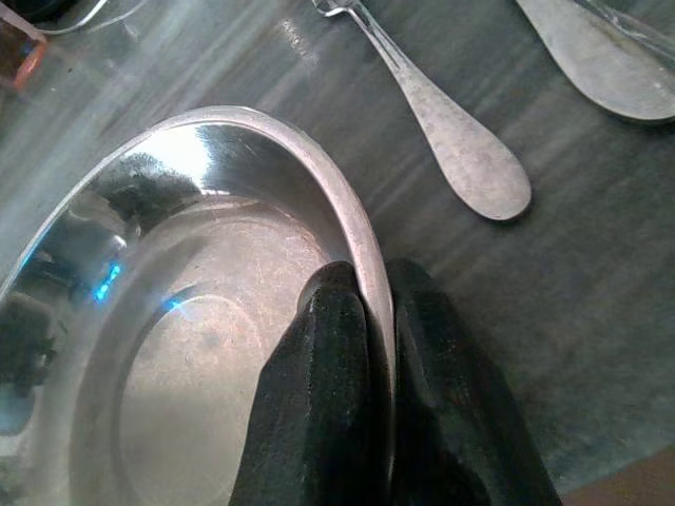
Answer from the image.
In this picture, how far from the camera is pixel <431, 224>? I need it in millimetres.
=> 117 millimetres.
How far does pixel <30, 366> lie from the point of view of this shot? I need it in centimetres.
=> 15.9 centimetres.
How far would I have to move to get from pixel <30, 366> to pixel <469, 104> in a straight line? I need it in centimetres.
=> 17.9 centimetres.
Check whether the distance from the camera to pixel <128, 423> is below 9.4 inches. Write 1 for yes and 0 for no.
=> 1
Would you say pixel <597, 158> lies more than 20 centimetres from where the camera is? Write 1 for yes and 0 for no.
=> 0
